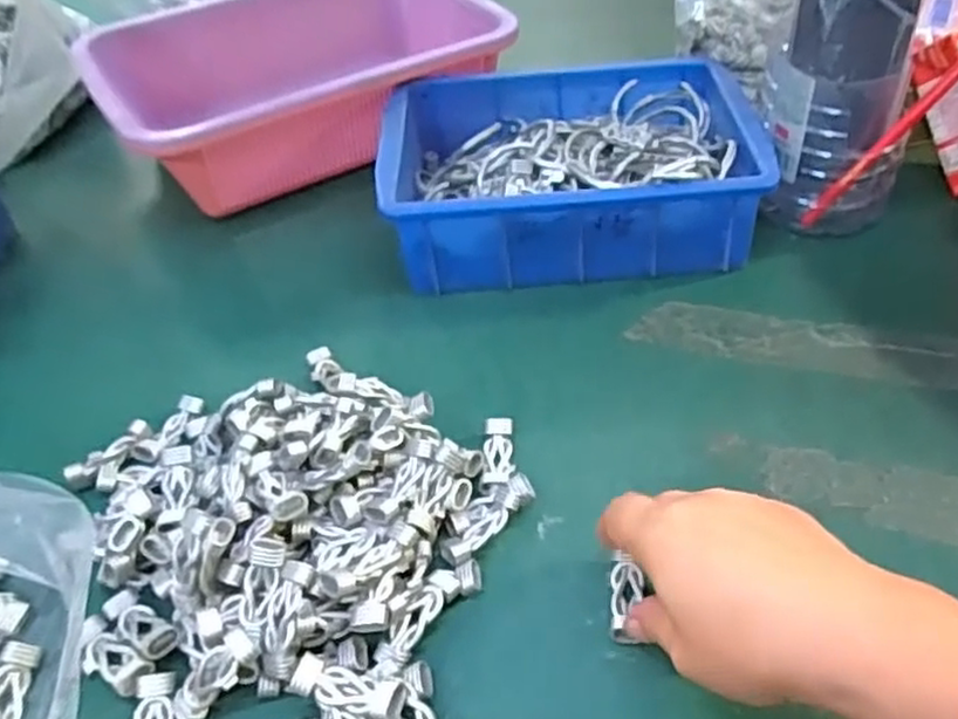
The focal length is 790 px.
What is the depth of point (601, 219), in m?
0.510
